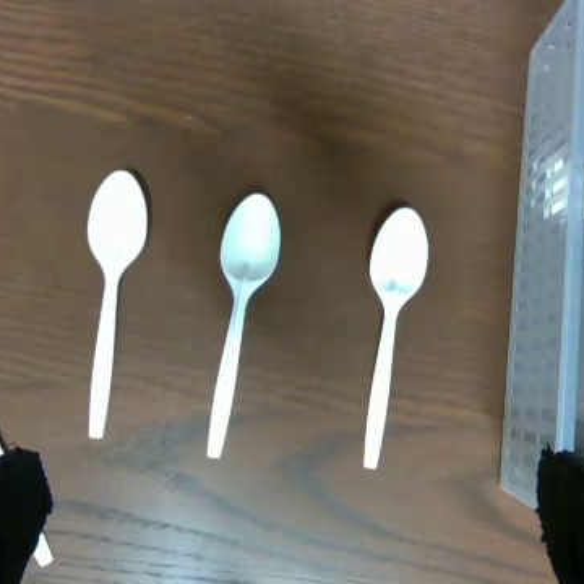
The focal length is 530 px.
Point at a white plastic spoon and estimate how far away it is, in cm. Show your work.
Pixel: (399, 249)
Endpoints: (366, 421), (409, 208)
Apparent size = √((409 - 366)² + (421 - 208)²) = 217 px
Real size ≈ 14.1 cm
Distance = focal length · real size / apparent size = 530 · 14.1 / 217 = 34.4 cm
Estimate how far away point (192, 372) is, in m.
0.335
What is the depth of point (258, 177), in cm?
36.0
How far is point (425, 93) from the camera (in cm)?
37.9
